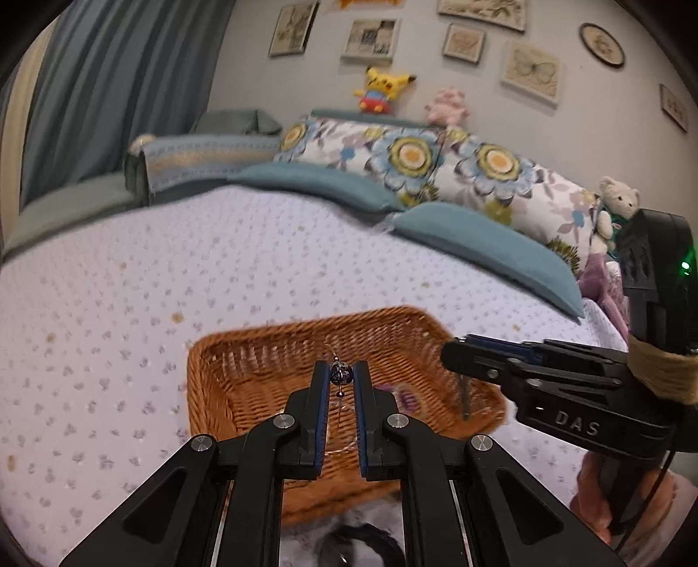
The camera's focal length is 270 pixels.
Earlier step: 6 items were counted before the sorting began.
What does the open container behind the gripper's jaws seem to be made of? Woven wicker
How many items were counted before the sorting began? 6 items were counted before the sorting began.
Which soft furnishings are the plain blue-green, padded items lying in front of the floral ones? Pillows
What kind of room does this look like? It looks like a bedroom, with a large bed filling most of the view.
Which one's nearer, the point at (x=508, y=304) or the spot at (x=340, y=374)? Reply in plain English. In the depth comparison of the point at (x=508, y=304) and the spot at (x=340, y=374), the closer one is the spot at (x=340, y=374).
